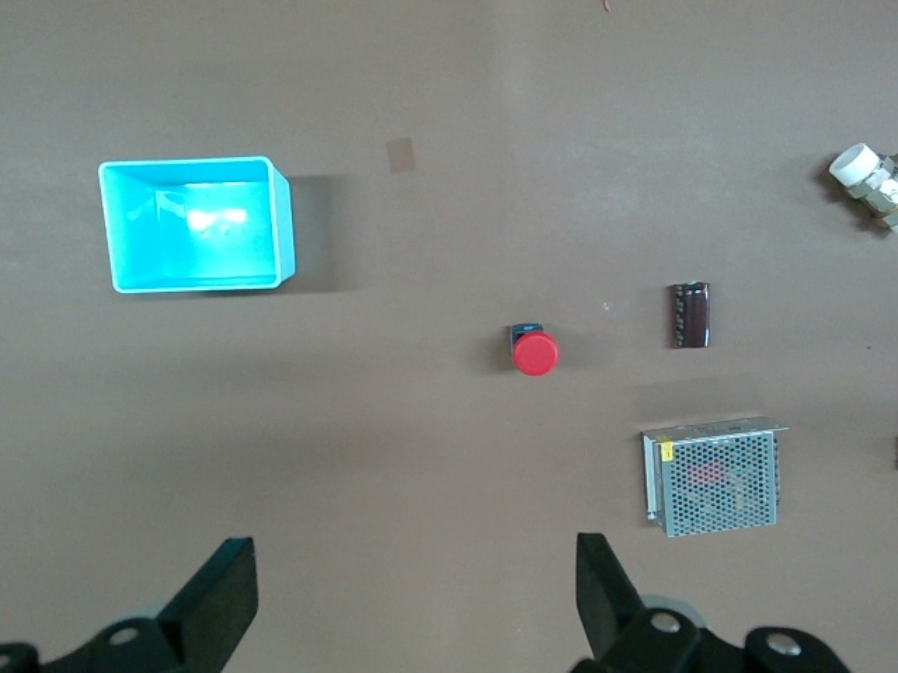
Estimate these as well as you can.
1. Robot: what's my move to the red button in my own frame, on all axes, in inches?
3.1 in to the right, 1.0 in up and 12.0 in forward.
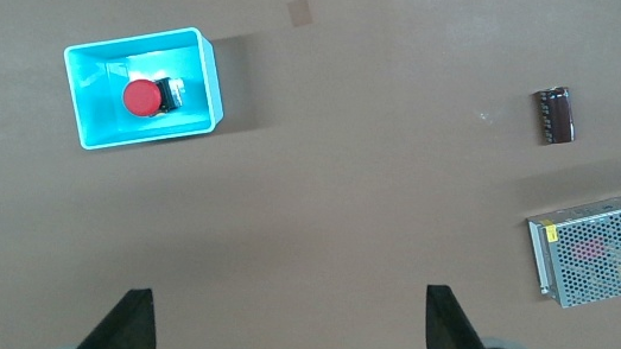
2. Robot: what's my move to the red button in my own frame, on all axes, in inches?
6.7 in to the left, 2.3 in up and 12.1 in forward.
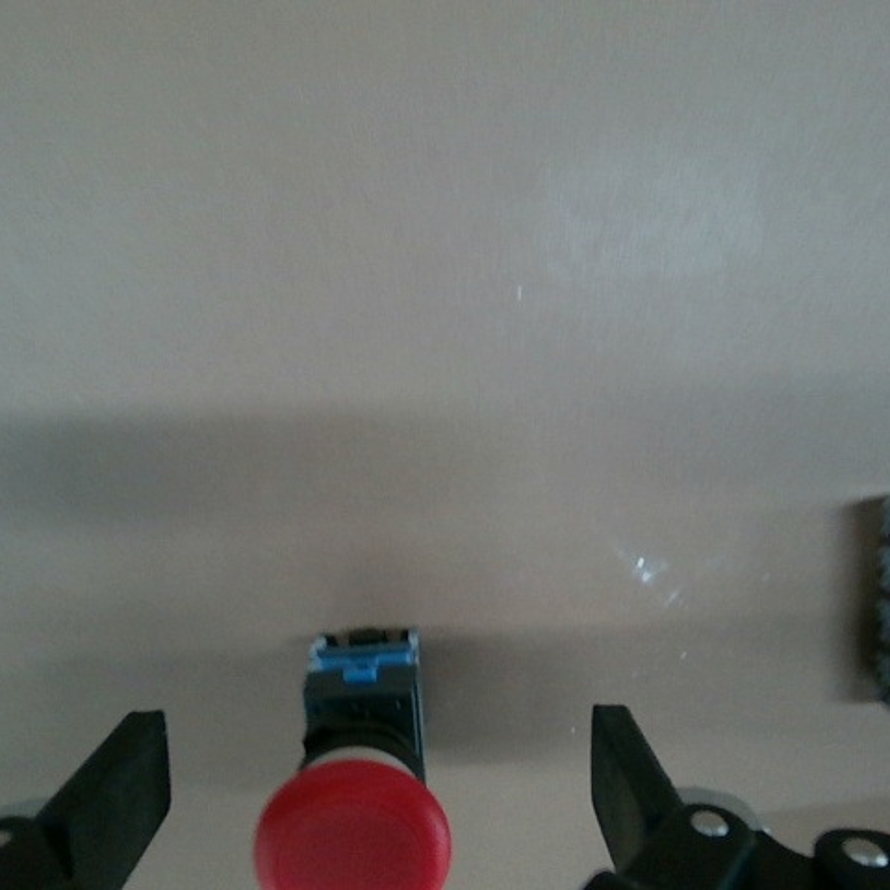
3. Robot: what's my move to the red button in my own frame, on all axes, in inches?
0.2 in to the left, 0.2 in down and 1.1 in back.
